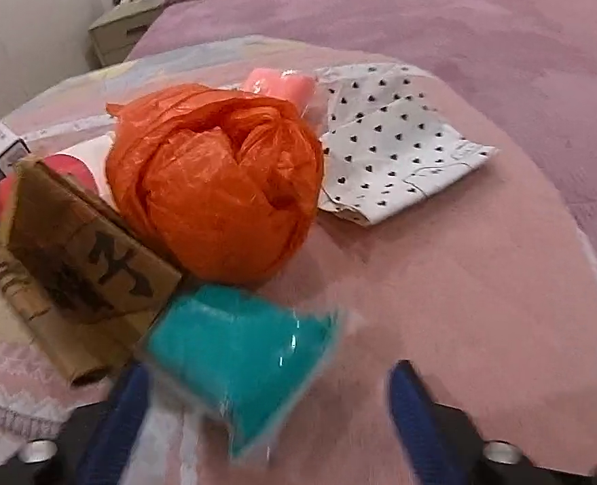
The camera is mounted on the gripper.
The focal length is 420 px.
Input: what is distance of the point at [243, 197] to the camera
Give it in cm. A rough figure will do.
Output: 12 centimeters
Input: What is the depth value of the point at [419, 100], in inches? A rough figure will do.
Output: 8 inches
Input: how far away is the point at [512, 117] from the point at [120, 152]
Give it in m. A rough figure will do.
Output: 0.57 meters
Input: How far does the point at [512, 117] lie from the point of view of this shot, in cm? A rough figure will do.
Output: 54 centimeters
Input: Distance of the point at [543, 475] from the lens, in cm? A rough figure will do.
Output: 6 centimeters
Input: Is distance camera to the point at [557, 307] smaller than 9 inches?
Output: Yep
